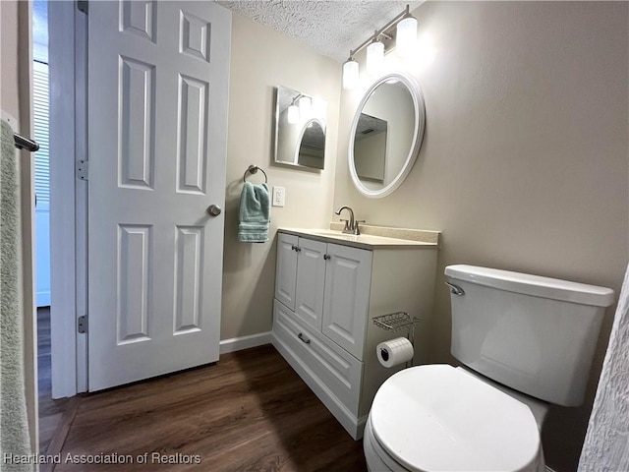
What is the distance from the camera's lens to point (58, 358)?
1203mm

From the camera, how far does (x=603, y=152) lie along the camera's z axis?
834mm

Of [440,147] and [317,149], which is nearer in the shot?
[440,147]

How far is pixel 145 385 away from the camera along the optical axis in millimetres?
1358

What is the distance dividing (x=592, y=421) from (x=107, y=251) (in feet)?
5.43

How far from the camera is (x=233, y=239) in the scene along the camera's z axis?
1.68 metres

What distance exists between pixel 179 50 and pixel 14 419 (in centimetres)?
155

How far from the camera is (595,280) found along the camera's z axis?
85 cm

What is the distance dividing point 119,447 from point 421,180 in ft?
5.76

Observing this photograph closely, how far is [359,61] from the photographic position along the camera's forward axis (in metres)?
1.80

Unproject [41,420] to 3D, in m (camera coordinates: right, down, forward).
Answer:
(-1.14, 0.77, 1.09)

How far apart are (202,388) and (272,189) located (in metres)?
1.22

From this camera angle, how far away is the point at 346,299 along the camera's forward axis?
1158mm

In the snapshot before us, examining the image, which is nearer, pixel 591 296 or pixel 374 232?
pixel 591 296

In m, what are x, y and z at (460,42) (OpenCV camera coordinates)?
(0.68, -0.90, 1.22)

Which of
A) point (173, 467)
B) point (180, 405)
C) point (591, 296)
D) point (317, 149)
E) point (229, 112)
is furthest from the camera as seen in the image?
point (317, 149)

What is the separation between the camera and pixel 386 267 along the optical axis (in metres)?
1.08

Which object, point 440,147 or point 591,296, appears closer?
point 591,296

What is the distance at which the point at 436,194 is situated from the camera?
4.28ft

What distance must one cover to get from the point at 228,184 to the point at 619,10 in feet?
5.68

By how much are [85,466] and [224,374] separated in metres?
0.65

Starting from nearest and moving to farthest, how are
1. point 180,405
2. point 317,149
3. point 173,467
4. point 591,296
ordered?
point 591,296 → point 173,467 → point 180,405 → point 317,149

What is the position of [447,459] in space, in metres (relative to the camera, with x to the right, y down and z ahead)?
(0.29, 0.48, 0.56)
